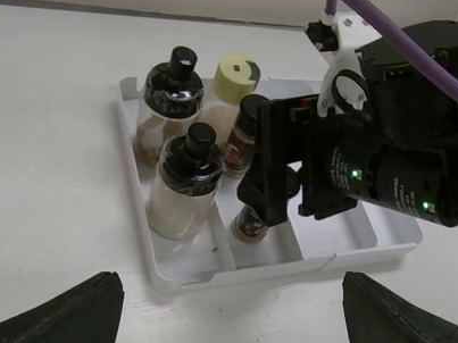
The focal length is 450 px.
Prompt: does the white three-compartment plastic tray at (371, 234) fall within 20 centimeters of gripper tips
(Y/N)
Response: N

